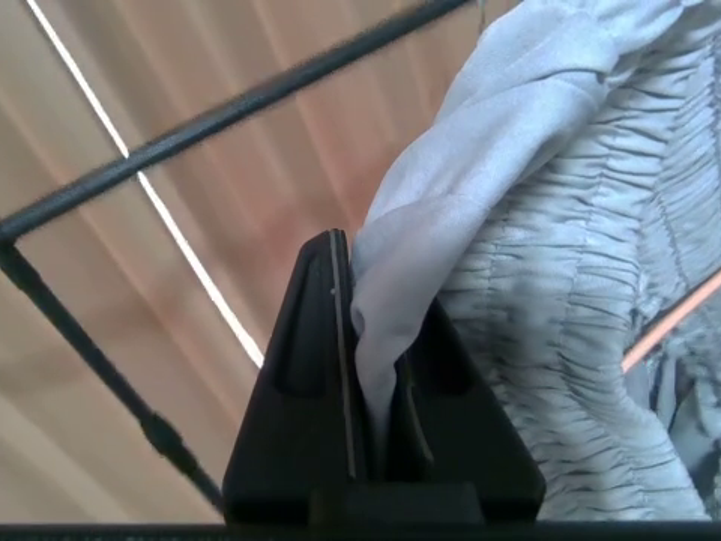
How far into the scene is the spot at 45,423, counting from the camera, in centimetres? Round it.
82 cm
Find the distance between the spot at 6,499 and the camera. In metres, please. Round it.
0.87 m
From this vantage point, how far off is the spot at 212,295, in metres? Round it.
0.81 m
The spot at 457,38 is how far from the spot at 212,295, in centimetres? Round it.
58 cm
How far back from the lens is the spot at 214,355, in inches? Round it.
35 in
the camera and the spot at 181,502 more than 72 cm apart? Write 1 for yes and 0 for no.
1
